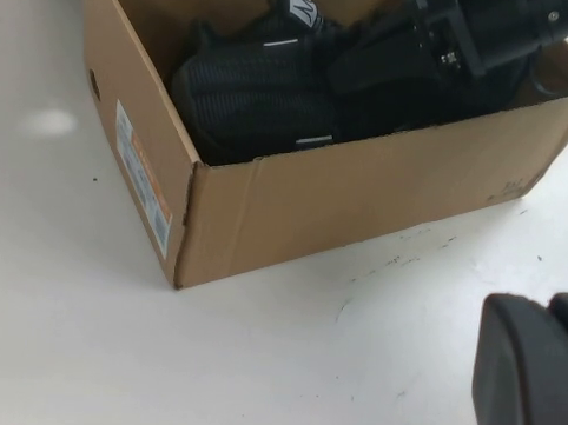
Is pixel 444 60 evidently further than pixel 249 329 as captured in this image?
No

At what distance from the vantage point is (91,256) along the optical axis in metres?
0.482

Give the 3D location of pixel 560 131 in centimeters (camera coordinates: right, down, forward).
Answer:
(20.5, -6.0, 53.8)

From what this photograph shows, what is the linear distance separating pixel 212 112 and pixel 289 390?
0.180 metres

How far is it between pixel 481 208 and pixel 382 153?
0.181 meters

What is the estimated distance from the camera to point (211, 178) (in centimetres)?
39.2

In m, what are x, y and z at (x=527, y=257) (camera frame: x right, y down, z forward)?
(0.191, 0.035, 0.570)

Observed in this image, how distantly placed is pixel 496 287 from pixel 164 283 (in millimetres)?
248

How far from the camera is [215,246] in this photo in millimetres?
453

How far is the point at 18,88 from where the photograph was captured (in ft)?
1.858

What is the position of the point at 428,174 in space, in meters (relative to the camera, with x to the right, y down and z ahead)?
(0.100, -0.026, 0.498)

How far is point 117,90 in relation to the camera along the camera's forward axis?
492 mm

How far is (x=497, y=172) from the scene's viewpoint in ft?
1.801

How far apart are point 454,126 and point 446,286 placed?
13.3 centimetres

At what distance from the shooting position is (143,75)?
1.425 feet

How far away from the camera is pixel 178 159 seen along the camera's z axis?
15.91 inches

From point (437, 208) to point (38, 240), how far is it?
0.295m

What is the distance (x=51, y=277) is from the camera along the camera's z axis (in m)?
0.465

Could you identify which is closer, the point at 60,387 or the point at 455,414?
the point at 60,387

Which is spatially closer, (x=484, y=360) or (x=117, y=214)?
(x=484, y=360)

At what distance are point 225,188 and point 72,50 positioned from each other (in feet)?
0.925

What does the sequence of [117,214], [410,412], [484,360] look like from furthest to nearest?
[117,214]
[410,412]
[484,360]

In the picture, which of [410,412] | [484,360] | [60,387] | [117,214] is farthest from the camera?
[117,214]
